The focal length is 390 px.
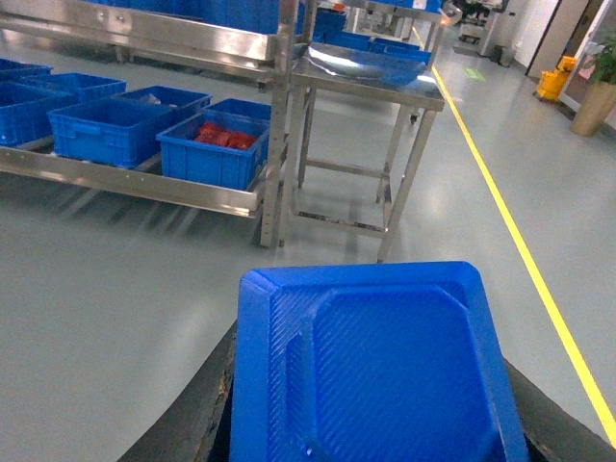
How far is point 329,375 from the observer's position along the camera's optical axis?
63 mm

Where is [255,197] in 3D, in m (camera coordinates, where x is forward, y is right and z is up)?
(1.473, -0.234, 0.163)

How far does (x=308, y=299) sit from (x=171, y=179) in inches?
59.51

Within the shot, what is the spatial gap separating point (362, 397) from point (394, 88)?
57.88 inches

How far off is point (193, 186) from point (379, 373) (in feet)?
4.903

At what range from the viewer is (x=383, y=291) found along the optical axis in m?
0.068

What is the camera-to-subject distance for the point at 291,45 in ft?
4.155

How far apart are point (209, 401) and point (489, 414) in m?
0.046

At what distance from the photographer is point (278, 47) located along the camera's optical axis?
1.257 m

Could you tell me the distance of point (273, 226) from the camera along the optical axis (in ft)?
5.676

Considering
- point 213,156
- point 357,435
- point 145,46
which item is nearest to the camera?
point 357,435

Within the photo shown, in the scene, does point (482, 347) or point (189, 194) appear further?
point (189, 194)

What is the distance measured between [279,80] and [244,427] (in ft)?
4.538

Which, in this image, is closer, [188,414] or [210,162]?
[188,414]

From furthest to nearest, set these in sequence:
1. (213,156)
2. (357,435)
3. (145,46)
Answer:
(213,156) > (145,46) > (357,435)

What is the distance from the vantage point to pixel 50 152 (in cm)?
153.0

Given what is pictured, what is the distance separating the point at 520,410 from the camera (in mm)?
68

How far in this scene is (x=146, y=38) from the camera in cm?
116.1

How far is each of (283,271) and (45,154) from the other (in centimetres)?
173.8

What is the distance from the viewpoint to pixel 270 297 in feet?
0.226

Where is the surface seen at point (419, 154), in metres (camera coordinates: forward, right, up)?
(1.464, 0.381, 0.326)

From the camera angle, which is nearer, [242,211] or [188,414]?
[188,414]

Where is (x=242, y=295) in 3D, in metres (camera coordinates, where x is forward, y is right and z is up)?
(0.071, -0.014, -0.010)
